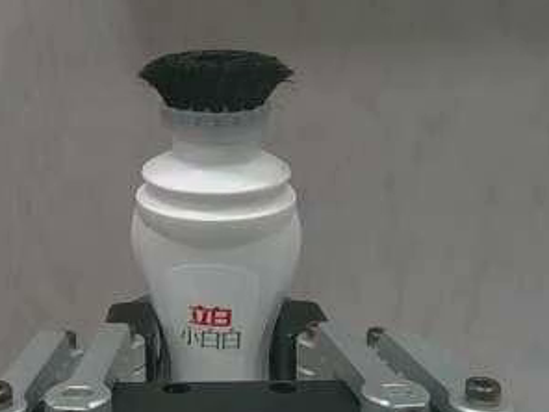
Which is nearer in depth, pixel (x=416, y=115) or pixel (x=15, y=299)? Reply in plain English.
When pixel (x=416, y=115) and pixel (x=15, y=299) are compared by distance to the camera, the closer is pixel (x=416, y=115).
Which is nearer in depth, pixel (x=457, y=28) or pixel (x=51, y=227)? Reply in plain English.
When pixel (x=457, y=28) and pixel (x=51, y=227) are compared by distance to the camera, the closer is pixel (x=457, y=28).
distance from camera to pixel (x=17, y=2)? Reply in plain English.
The distance between the camera and pixel (x=17, y=2) comes out to 42.8 cm.
the depth at pixel (x=30, y=54)? Reply in plain English.
The camera is separated from pixel (x=30, y=54) by 43.6 cm.
Where along the depth axis is pixel (x=403, y=143), counting from the camera? Reply in plain English.
Pixel (x=403, y=143) is at a depth of 41.9 cm.
